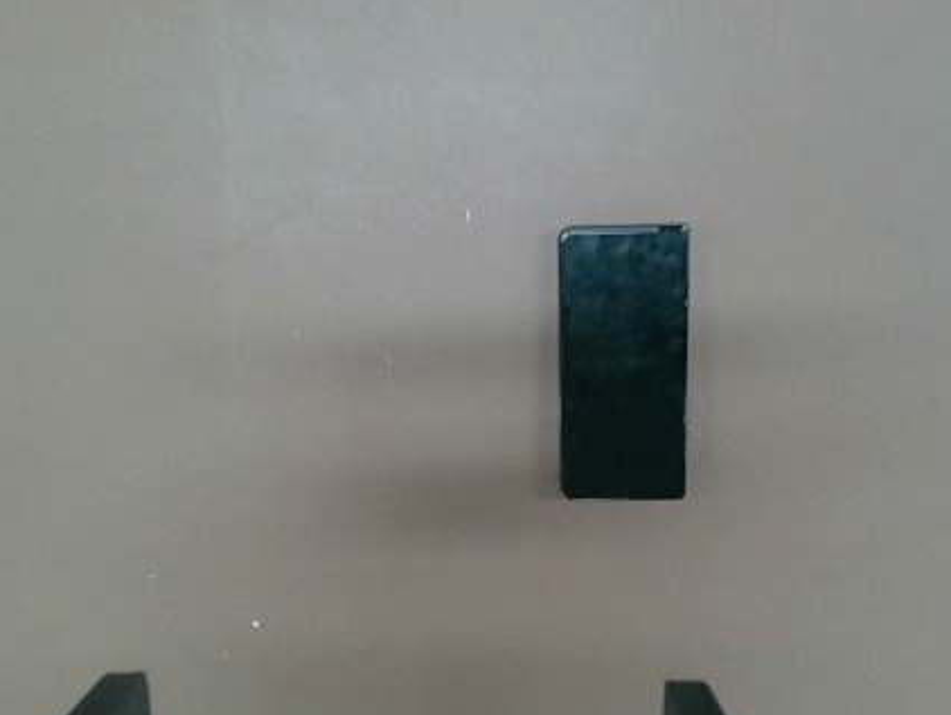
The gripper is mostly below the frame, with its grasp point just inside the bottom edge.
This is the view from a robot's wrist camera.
wrist-cam vertical offset from the tool axis to the phone @ x=625, y=276	3.2 inches up
the phone @ x=625, y=276 left/right of gripper	right
